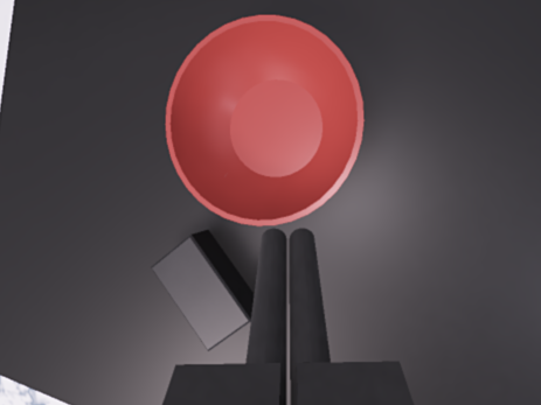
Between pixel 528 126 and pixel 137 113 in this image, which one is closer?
pixel 528 126

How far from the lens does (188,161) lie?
240mm

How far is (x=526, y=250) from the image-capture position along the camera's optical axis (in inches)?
8.33

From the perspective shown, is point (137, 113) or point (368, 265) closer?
point (368, 265)

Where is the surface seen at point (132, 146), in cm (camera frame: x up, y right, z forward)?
(3.9, -9.6, 28.4)

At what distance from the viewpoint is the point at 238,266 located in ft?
0.871

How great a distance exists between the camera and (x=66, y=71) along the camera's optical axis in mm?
296

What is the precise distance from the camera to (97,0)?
284 millimetres

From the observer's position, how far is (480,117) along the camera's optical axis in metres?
0.214

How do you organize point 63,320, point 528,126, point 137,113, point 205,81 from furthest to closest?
point 63,320 > point 137,113 > point 205,81 > point 528,126

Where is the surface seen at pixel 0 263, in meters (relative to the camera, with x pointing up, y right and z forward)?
(-0.048, -0.211, 0.327)

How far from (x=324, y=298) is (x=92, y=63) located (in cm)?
22.9

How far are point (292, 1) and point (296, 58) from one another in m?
0.042

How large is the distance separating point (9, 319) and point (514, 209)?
37.2cm

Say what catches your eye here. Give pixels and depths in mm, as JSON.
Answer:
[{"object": "block", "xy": [206, 287], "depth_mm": 245}, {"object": "bowl", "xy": [264, 120], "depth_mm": 249}]

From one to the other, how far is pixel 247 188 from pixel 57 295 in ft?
0.588

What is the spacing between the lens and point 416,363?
0.768ft

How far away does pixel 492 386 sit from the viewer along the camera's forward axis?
22.2 centimetres
